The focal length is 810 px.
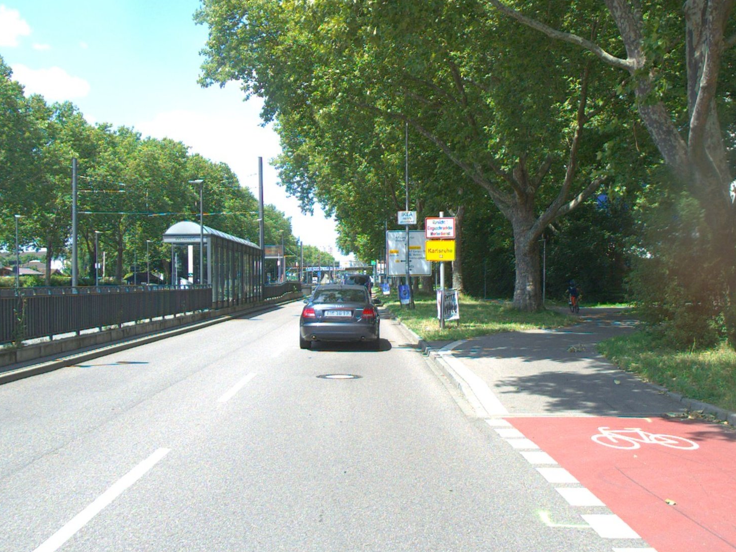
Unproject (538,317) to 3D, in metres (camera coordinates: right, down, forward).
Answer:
(6.31, 1.48, 30.15)

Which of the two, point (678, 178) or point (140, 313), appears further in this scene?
point (140, 313)

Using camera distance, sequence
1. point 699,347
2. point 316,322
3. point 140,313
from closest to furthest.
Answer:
point 699,347 < point 316,322 < point 140,313

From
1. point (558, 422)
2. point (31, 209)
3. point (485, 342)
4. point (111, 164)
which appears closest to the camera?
point (558, 422)

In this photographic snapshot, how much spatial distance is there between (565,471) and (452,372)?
670cm

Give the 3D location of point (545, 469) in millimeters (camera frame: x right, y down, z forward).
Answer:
(1485, 1545, 6789)

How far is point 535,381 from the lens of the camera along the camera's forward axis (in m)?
12.1

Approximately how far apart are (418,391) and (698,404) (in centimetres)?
378

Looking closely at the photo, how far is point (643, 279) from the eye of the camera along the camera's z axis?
15145 mm

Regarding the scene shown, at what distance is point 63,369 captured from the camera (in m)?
13.5

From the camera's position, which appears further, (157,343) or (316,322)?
(157,343)

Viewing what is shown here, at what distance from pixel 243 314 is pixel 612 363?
2281 centimetres

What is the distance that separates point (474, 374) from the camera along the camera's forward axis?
12.9 metres

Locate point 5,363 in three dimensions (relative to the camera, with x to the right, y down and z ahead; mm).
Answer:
(-5610, 1286, 12542)

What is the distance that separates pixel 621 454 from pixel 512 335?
14.8 metres

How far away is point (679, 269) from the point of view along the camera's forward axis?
14.9 meters

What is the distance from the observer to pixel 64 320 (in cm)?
1552

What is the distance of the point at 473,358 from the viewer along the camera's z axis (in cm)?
1537

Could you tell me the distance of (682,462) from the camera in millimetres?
7030

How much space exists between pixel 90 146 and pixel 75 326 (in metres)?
68.3

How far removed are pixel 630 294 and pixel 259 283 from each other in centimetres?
3300

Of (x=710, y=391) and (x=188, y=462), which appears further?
(x=710, y=391)

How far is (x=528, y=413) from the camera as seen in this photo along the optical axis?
393 inches
